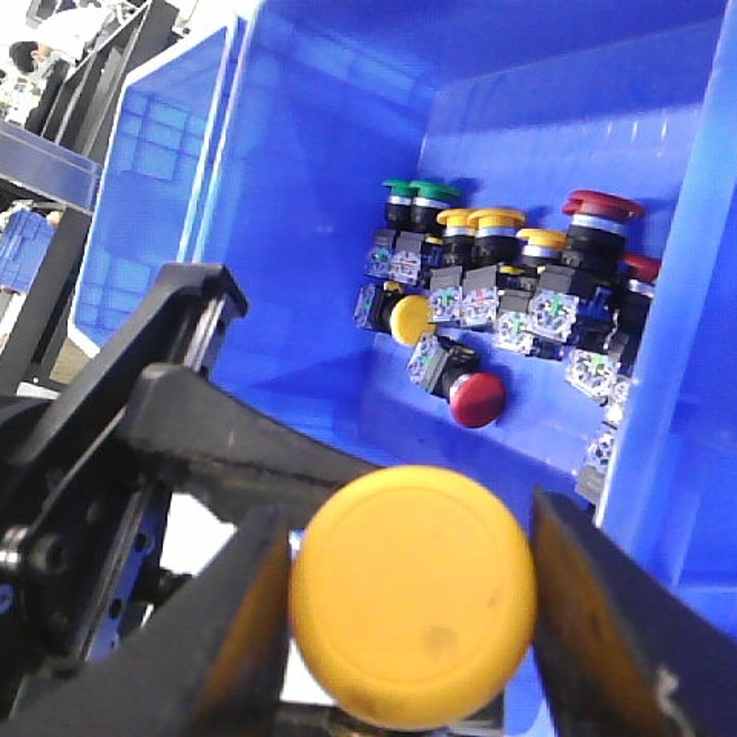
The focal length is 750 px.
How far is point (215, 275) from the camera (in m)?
0.171
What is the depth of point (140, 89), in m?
0.828
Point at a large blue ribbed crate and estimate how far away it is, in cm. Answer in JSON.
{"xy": [733, 115], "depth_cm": 18.5}
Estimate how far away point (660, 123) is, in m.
0.385
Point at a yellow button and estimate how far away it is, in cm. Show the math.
Position in the image: (412, 602)
Endpoints: (290, 598), (535, 598)
Apparent size = 535 - 290 = 245 px
True size: about 3.3 cm
Depth = focal length * true size / apparent size = 750 * 3.3 / 245 = 10.1 cm
